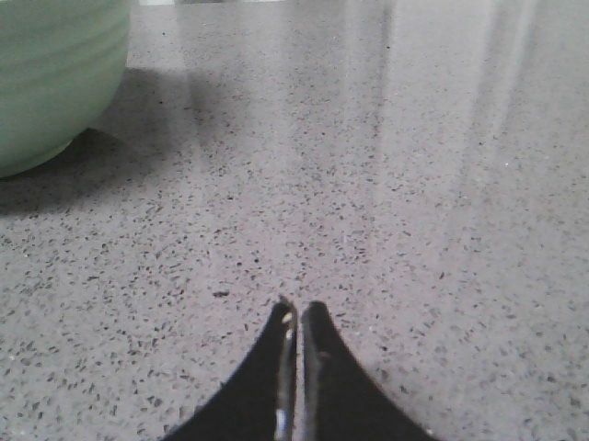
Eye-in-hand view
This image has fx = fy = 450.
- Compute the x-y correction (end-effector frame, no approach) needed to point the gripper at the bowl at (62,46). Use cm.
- Left by 10.1 cm and up by 6.9 cm.
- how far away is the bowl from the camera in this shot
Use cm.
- 19.6 cm.
